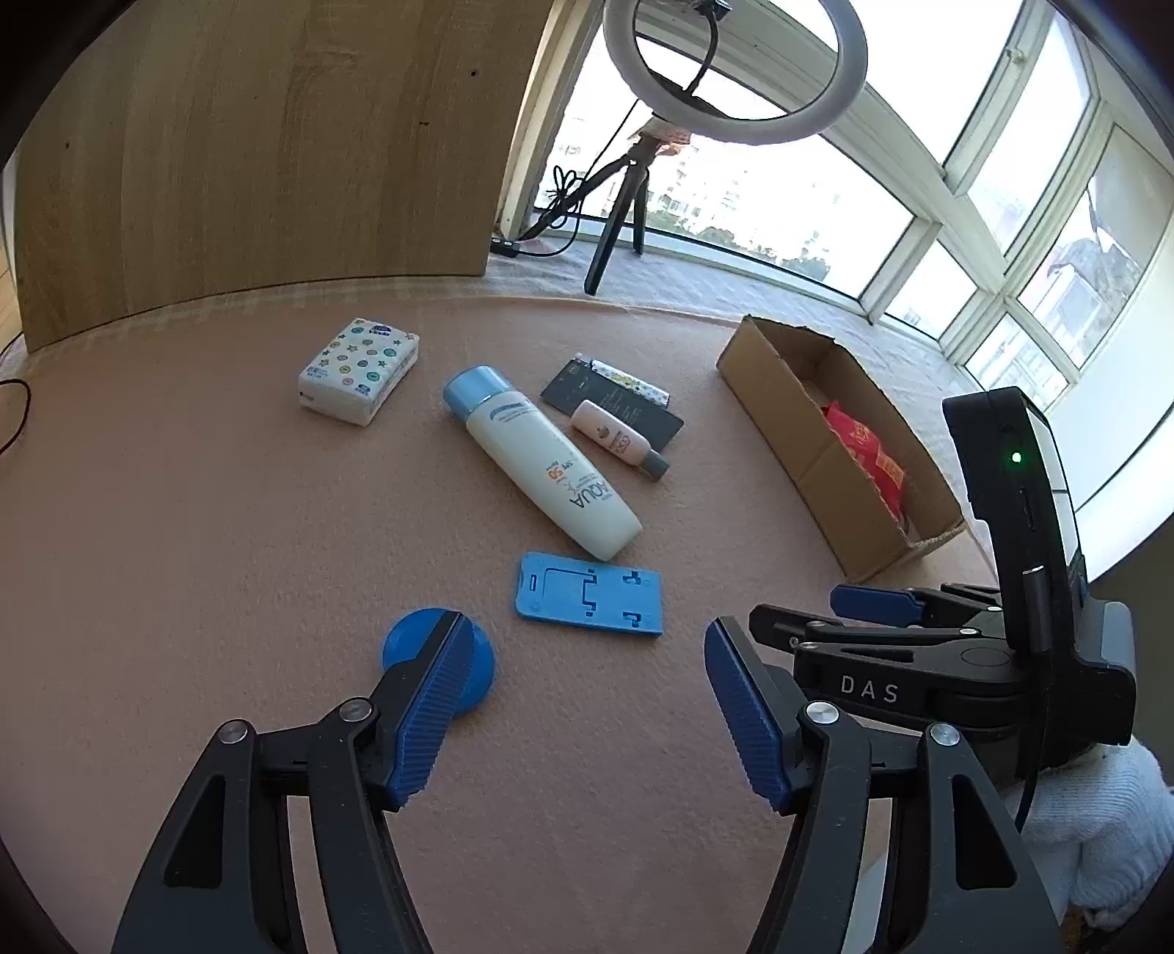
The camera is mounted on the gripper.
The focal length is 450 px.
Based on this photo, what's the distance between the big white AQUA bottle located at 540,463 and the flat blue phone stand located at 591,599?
7.7 cm
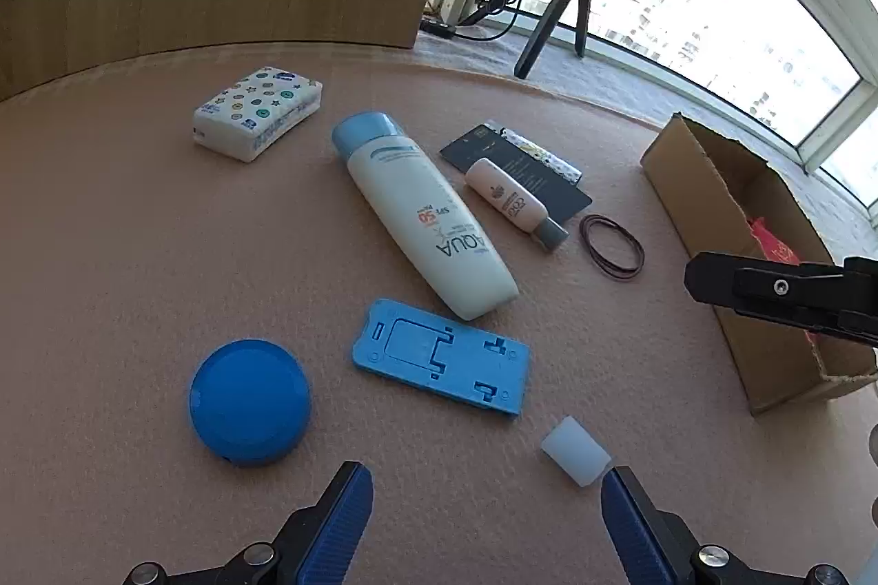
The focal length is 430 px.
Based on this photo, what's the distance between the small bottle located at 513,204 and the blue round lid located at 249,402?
17.7 cm
